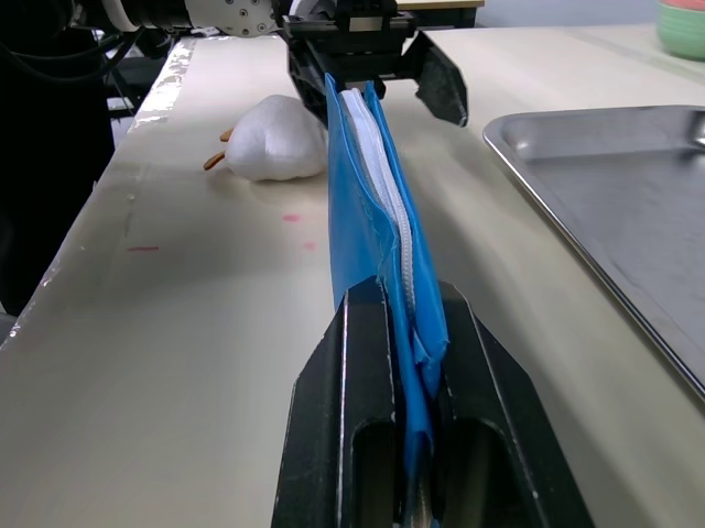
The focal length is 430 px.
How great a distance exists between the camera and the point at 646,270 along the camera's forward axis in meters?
0.215

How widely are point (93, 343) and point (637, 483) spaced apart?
213mm

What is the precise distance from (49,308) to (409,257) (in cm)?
20.0

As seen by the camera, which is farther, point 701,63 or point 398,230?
point 701,63

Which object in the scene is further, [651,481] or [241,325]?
[241,325]

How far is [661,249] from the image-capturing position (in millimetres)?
228

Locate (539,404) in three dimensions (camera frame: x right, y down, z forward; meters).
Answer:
(0.027, 0.021, 0.062)

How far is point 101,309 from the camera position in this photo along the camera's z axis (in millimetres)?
203

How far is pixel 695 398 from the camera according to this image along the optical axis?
15.8cm

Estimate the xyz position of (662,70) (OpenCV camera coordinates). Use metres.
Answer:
(0.357, -0.218, 0.487)

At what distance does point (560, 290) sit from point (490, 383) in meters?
0.162

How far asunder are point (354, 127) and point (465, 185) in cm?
16.3

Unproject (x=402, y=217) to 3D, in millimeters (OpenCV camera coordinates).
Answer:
(11, -9, 91)

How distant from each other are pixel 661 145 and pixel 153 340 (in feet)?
1.188

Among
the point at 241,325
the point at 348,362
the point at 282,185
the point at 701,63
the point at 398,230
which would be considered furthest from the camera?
the point at 701,63

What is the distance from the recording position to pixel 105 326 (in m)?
0.194

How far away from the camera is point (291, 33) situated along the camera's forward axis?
0.235m

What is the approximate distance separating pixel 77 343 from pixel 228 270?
7.4 centimetres

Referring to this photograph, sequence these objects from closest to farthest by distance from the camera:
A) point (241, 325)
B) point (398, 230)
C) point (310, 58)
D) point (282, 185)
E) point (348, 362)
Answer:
point (348, 362) → point (398, 230) → point (241, 325) → point (310, 58) → point (282, 185)

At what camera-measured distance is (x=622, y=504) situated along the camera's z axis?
129 millimetres

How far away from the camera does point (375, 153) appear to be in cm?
12.0

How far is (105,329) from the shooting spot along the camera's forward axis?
192mm

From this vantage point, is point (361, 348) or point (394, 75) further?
point (394, 75)
